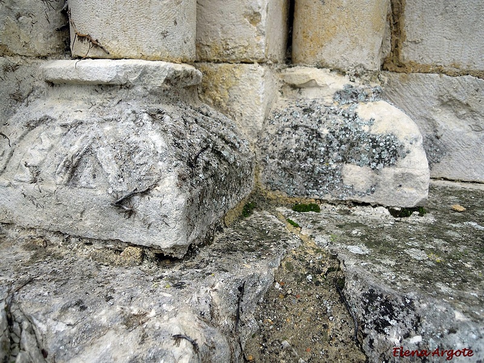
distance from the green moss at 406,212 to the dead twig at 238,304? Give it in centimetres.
30.8 centimetres

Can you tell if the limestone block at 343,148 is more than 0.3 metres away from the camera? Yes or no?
yes

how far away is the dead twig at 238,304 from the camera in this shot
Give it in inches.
23.9 inches

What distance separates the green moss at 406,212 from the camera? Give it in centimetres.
76.2 centimetres

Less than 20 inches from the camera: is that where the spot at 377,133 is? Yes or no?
no

